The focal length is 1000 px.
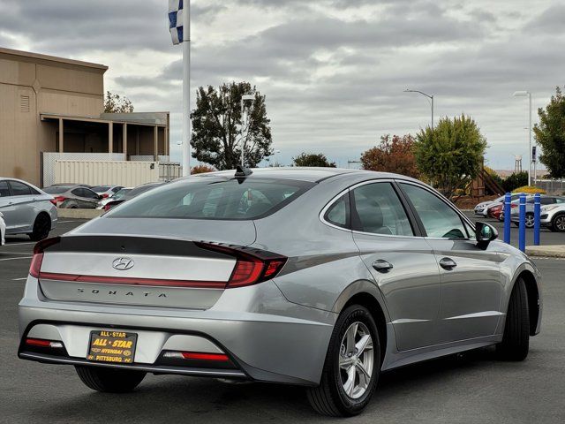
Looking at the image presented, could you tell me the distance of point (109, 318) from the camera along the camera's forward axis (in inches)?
223

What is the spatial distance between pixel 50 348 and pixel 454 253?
3.12 meters

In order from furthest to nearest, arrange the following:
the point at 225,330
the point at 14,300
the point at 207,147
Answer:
the point at 207,147 > the point at 14,300 > the point at 225,330

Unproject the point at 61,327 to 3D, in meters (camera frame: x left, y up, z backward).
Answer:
(1.29, -0.67, -5.86)

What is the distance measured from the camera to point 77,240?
598cm

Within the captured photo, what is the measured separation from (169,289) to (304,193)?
4.10 feet

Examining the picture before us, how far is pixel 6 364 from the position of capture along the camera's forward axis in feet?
26.3

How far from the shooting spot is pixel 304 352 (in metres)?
5.73

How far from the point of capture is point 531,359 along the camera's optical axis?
8.40 meters

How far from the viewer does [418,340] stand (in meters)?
6.93

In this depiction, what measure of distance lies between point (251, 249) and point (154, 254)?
1.84ft

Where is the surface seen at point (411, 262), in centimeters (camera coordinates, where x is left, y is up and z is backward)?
(-89, -35, -686)

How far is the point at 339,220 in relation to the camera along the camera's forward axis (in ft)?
21.2

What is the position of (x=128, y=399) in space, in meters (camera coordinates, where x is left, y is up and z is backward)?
(1.03, -1.26, -6.72)

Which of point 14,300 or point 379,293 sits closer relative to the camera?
point 379,293

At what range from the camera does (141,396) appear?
6.84 meters

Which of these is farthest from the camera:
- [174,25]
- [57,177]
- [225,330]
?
[57,177]

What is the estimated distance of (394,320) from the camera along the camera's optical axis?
6594mm

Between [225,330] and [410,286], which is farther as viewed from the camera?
[410,286]

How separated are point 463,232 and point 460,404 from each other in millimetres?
1697

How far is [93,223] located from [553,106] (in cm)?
5862

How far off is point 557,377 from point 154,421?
3232 millimetres
